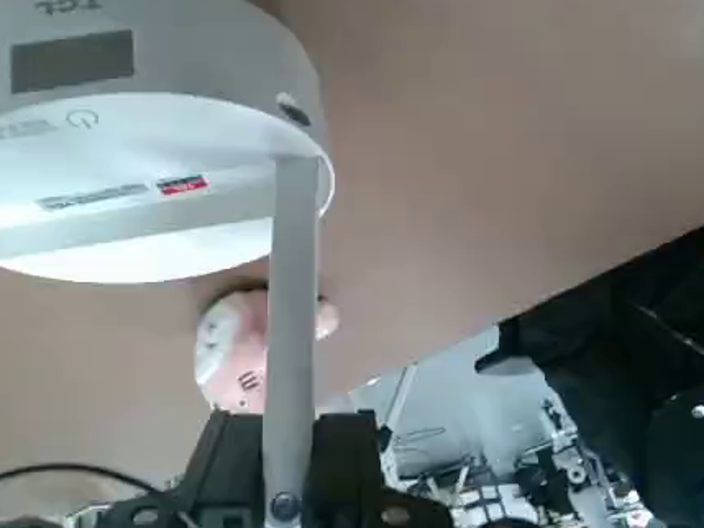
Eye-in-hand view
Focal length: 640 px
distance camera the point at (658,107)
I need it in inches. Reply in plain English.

From the viewpoint of this photo, the point at (658,107) is 13.2 inches away.

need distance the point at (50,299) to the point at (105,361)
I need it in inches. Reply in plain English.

Measured point to point, the point at (50,299) and the point at (105,361) are 4.2 inches apart.

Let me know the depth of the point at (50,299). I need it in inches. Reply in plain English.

The depth at the point at (50,299) is 14.2 inches.

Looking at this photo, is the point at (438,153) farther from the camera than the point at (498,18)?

yep

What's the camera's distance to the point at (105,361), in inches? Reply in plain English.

Looking through the camera, the point at (105,361) is about 17.8 inches away.

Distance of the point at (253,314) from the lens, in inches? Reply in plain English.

By my estimate, the point at (253,314) is 15.0 inches from the camera.

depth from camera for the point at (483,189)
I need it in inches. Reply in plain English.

The estimated depth of the point at (483,189) from the camera is 14.4 inches.

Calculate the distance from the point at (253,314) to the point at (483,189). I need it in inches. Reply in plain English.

In the real scene, the point at (253,314) and the point at (483,189) are separated by 6.0 inches, point to point.

